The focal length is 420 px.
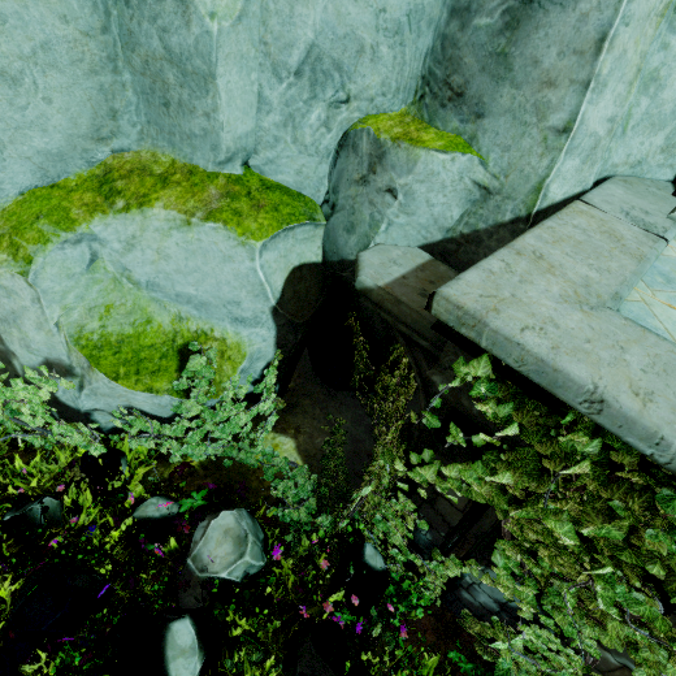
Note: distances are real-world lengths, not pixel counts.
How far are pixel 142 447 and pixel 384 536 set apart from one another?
10.7 ft

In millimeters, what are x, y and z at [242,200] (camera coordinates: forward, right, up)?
(4557, -993, 1430)

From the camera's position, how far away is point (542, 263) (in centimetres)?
275

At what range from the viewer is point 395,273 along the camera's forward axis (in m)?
3.49

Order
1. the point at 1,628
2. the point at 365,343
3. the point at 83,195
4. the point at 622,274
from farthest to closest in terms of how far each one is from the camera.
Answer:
the point at 365,343
the point at 83,195
the point at 1,628
the point at 622,274

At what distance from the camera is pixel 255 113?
4.42 m

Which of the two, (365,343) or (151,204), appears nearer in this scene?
(151,204)

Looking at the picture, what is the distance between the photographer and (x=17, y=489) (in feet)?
14.6

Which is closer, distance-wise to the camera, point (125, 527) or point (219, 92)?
point (219, 92)

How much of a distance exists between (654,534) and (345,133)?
14.1ft

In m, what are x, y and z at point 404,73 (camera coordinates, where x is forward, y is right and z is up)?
(4.23, 0.67, 2.59)

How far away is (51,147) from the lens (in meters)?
4.31

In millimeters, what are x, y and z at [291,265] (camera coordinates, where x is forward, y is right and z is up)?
(5021, -531, 835)

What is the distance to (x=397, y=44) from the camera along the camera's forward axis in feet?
13.3

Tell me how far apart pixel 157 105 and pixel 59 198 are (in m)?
1.35

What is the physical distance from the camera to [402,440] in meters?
4.26

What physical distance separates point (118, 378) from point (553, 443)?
4.14 metres

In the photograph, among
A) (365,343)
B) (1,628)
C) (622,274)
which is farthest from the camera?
(365,343)

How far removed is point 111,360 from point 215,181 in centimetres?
218

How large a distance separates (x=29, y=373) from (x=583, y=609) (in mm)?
5052

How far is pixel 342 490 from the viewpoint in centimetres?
546

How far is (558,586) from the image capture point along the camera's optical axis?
9.72 feet
